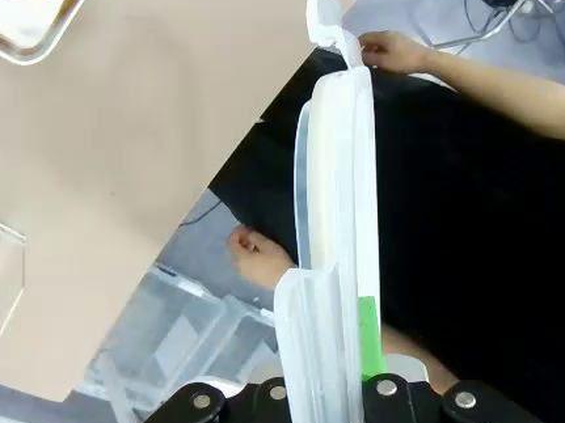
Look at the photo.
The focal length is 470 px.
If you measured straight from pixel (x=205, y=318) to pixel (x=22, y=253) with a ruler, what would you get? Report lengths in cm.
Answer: 128.0 cm
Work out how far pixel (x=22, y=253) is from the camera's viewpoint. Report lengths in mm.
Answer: 494 mm
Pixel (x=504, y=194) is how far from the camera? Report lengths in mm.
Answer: 450 mm
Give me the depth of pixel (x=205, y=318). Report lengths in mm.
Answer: 1725 mm
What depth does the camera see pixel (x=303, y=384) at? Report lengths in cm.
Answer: 9.5 cm
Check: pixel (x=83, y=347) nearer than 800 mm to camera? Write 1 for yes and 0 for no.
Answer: 1
